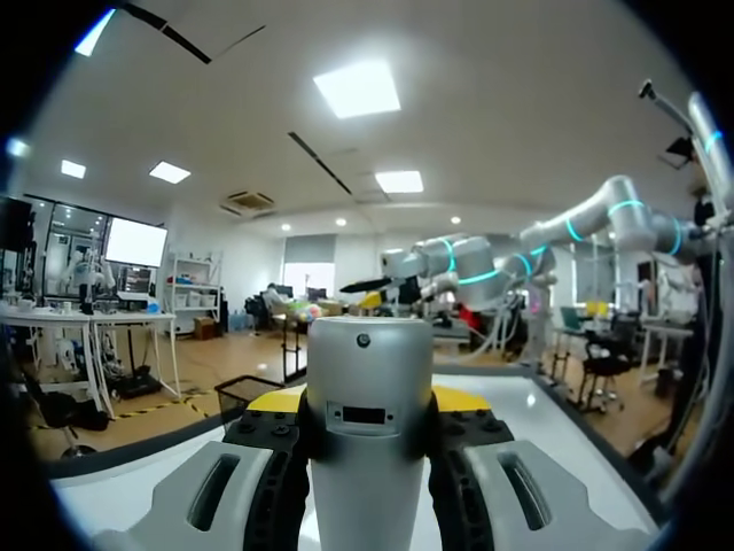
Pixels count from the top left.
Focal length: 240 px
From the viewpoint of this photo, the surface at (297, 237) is 5.61 m away.
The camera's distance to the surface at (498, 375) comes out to 0.63 m.
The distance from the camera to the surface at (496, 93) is 1.39 m.
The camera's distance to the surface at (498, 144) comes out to 2.10 m.
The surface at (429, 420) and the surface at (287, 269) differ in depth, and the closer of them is the surface at (429, 420).
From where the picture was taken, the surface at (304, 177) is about 3.21 m away.
